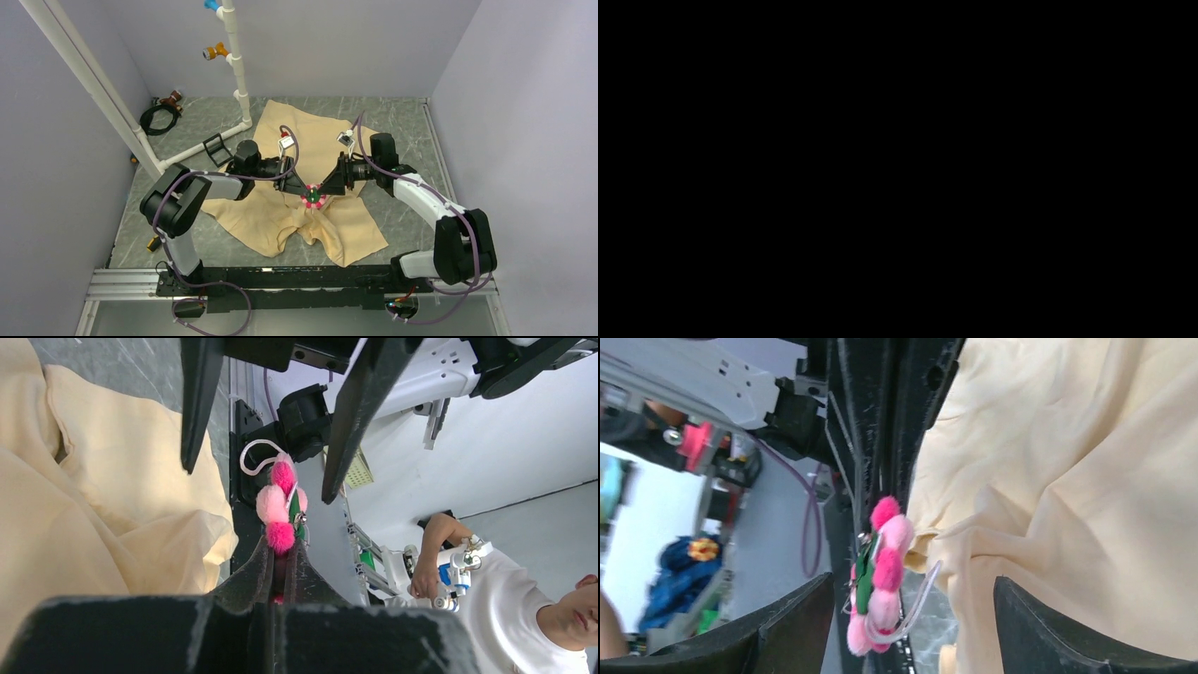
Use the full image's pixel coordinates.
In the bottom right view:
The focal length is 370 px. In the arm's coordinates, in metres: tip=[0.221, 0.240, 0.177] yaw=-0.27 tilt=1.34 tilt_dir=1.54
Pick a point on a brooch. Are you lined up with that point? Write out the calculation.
Brooch: at (882, 581)
Where the gripper would land if lowered vertically: (912, 583)
Error right in the image ≈ 0.001 m
Error up in the image ≈ -0.003 m
Image right, in the arm's axes = (cos(yaw), sin(yaw)) = (cos(-0.27), sin(-0.27)) = (0.964, -0.267)
Image up, in the arm's axes = (-sin(yaw), cos(yaw)) = (0.267, 0.964)
Move = error right × image right + error up × image up = 0.001 × (0.964, -0.267) + (-0.003) × (0.267, 0.964) = (0.000, -0.003) m
Target = tip + move = (0.221, 0.240) + (0.000, -0.003) = (0.221, 0.237) m
Length of the move = √(0.000² + (-0.003)²) = 0.003 m
Lined up (within 0.02 m)? 0.003 < 0.02, so yes
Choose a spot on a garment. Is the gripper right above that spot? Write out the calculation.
Garment: at (1110, 464)
Where the gripper would land if lowered vertically: (912, 583)
Error right in the image ≈ 0.041 m
Error up in the image ≈ 0.109 m
Image right, in the arm's axes = (cos(yaw), sin(yaw)) = (cos(-0.27), sin(-0.27)) = (0.964, -0.267)
Image up, in the arm's axes = (-sin(yaw), cos(yaw)) = (0.267, 0.964)
Move = error right × image right + error up × image up = 0.041 × (0.964, -0.267) + 0.109 × (0.267, 0.964) = (0.069, 0.094) m
Target = tip + move = (0.221, 0.240) + (0.069, 0.094) = (0.290, 0.334) m
Length of the move = √(0.069² + 0.094²) = 0.117 m
Lined up (within 0.02 m)? 0.117 ≥ 0.02, so no
